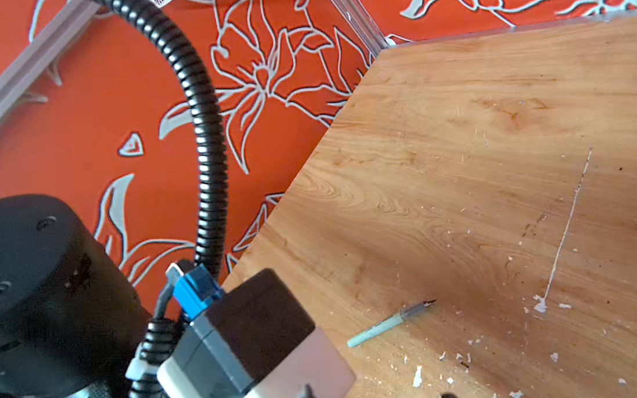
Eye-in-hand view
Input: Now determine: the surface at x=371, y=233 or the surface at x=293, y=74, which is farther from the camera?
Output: the surface at x=293, y=74
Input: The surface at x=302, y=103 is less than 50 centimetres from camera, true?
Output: nope
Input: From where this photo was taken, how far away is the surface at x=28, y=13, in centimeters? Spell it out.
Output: sixty-three centimetres
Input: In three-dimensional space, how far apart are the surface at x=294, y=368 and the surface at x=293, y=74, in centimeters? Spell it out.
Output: seventy-seven centimetres
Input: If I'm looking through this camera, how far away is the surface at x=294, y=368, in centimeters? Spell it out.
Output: twelve centimetres
